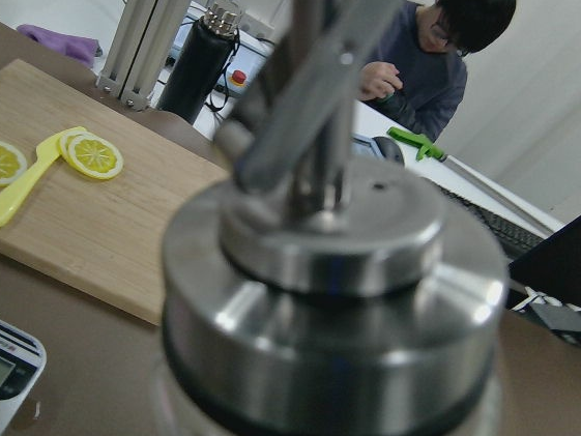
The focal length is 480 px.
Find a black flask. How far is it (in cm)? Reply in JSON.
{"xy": [211, 39], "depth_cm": 71.1}
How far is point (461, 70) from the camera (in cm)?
147.7
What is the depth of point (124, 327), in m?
0.412
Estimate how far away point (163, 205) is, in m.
0.510
